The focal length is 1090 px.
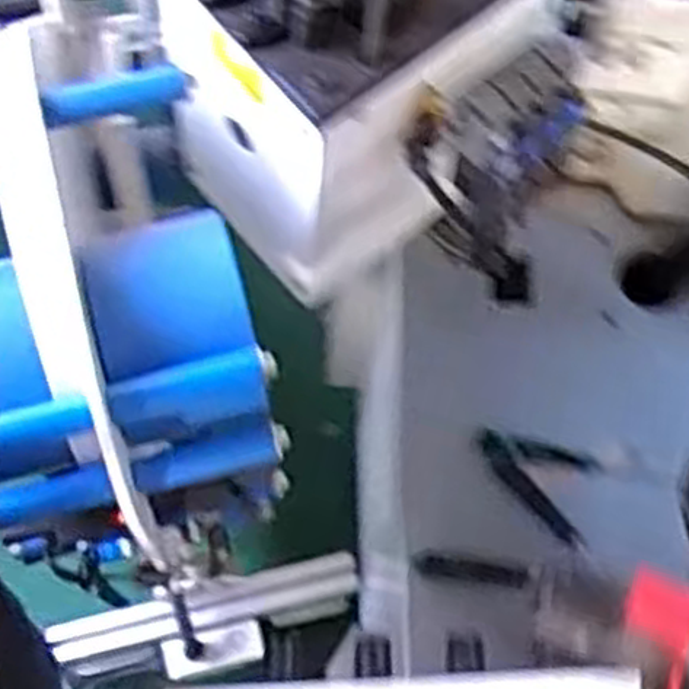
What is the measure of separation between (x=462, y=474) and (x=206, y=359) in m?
0.33

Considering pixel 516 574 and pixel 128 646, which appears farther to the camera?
pixel 128 646

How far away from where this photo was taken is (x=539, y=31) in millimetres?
678

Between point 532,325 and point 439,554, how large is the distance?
0.21 m

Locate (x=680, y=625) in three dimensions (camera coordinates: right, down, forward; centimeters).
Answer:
(14.2, 11.9, 45.9)

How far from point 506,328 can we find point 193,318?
0.37m

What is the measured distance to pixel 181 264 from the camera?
627 mm

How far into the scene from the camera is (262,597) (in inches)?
48.55

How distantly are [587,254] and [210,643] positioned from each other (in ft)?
2.01

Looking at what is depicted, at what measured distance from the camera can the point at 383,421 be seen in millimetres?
1213

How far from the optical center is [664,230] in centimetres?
95.7

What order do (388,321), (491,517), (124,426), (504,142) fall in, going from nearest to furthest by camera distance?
(124,426) → (504,142) → (491,517) → (388,321)

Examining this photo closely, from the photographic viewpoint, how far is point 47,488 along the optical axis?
2.021 ft

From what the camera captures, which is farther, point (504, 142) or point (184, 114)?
point (184, 114)

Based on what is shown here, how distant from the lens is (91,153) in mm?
1002

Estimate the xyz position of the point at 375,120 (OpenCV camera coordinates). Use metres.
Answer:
(0.018, -0.131, 0.636)

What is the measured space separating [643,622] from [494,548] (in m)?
0.38

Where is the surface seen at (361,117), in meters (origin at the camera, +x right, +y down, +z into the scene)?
(0.010, -0.129, 0.620)

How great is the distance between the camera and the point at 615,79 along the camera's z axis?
34.56 inches

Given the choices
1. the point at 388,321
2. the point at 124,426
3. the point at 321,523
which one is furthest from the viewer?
the point at 321,523

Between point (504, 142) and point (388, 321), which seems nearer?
point (504, 142)

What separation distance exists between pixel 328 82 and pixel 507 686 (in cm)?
36.7

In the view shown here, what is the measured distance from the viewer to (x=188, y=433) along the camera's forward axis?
2.013 feet
